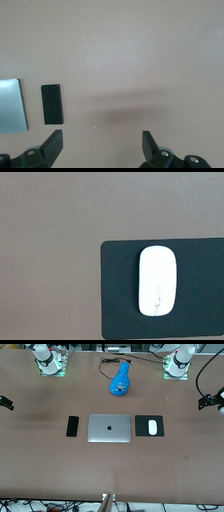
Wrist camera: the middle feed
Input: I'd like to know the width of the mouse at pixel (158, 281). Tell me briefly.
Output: Around 5.9 centimetres, I'd say.
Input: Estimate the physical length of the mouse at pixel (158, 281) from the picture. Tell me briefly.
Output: Estimated 11.3 centimetres.
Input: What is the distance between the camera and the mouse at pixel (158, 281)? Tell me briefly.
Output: Maybe 55.9 centimetres.
